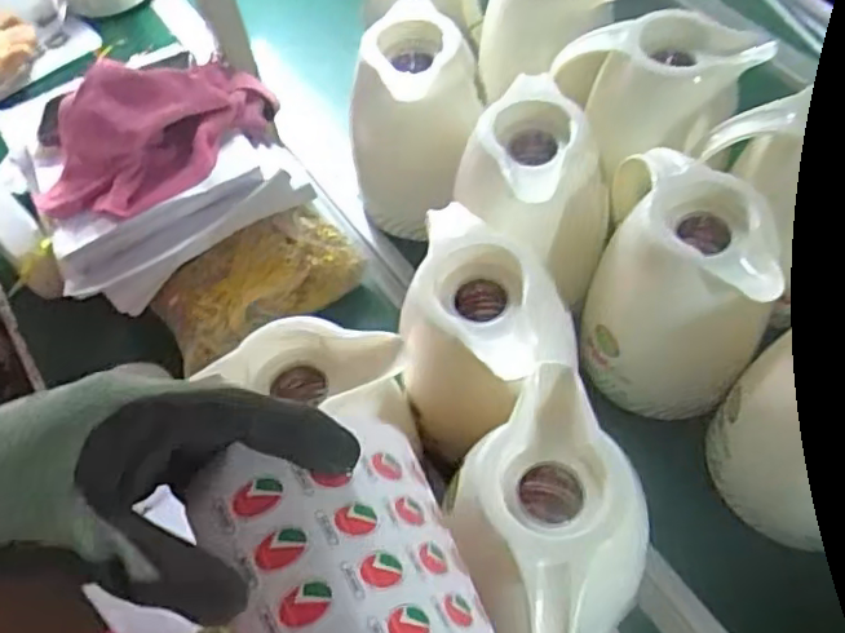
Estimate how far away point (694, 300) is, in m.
0.548
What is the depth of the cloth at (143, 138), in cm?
68.0
